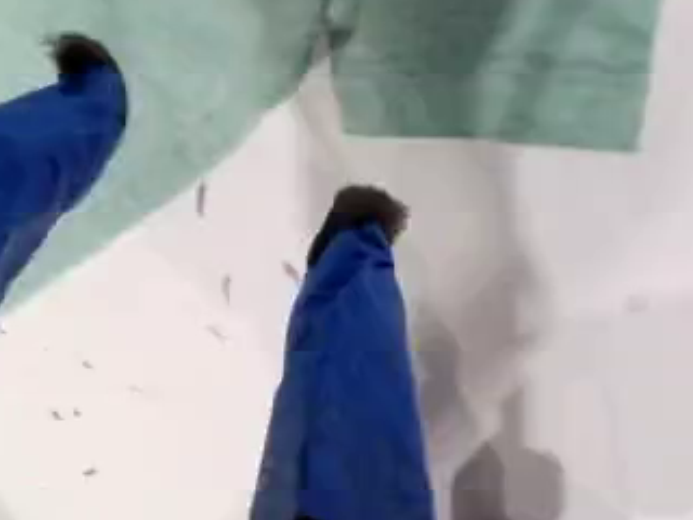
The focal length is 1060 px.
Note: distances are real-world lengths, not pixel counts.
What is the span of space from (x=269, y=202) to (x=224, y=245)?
0.022m

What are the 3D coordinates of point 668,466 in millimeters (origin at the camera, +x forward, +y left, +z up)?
(320, -96, -62)

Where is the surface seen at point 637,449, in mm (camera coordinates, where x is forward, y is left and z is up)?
(321, -87, -57)

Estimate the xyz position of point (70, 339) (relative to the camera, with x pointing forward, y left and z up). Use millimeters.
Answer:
(354, 93, -27)

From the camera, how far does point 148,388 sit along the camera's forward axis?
1.171ft

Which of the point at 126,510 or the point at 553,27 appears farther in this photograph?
the point at 126,510

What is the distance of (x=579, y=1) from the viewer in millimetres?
270

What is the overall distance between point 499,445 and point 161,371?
113mm

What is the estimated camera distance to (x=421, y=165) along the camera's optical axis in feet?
0.980

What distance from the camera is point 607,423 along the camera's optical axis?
320mm

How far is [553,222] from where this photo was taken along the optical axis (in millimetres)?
296

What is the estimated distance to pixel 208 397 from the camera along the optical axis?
0.353 m

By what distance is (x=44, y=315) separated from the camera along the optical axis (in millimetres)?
352

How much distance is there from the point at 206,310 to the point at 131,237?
0.110ft

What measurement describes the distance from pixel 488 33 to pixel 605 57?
3.0cm

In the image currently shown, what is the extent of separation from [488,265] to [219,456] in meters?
0.120

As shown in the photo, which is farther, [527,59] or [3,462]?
[3,462]

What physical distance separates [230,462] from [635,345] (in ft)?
0.464

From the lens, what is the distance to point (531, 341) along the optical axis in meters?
0.314

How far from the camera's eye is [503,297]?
310mm
